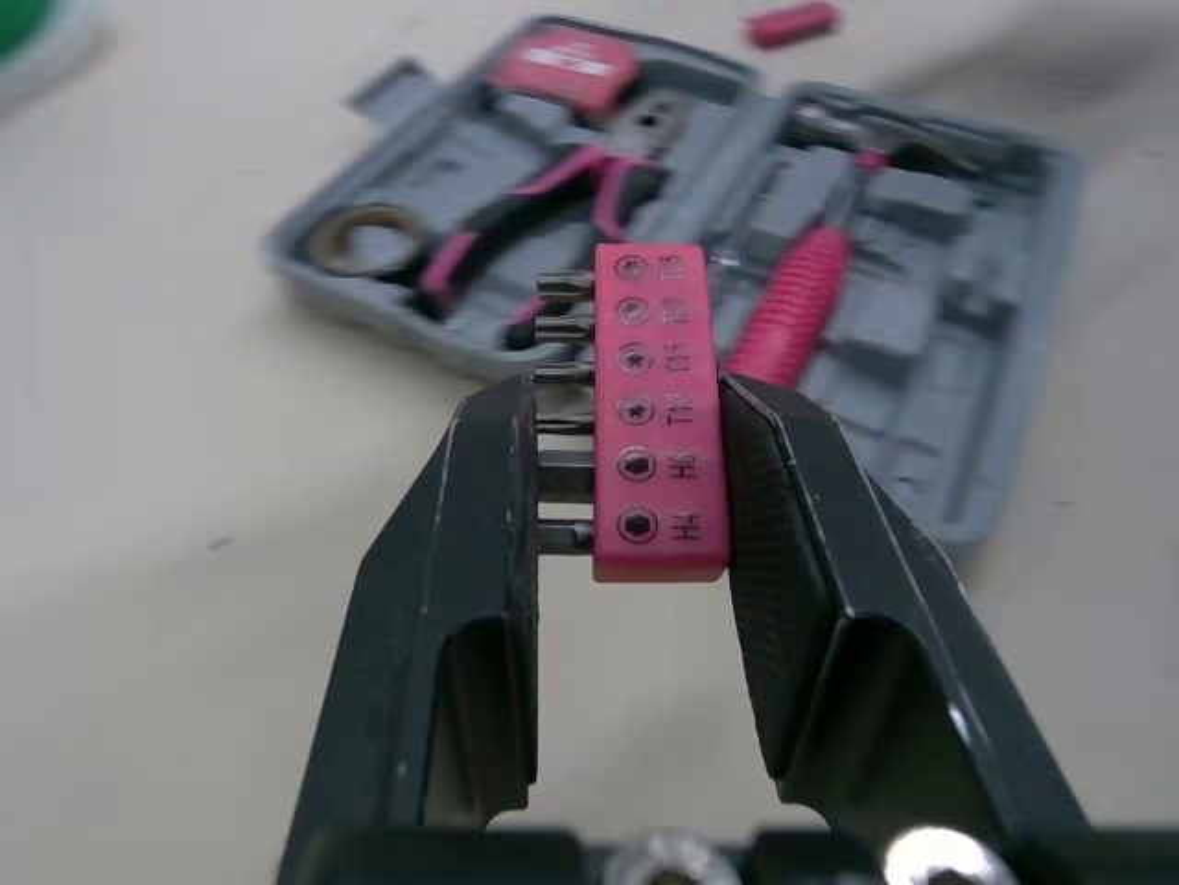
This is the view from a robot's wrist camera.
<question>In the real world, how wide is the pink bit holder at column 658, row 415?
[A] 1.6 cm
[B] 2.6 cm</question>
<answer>A</answer>
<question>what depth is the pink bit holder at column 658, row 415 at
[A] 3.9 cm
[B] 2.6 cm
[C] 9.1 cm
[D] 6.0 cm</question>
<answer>C</answer>
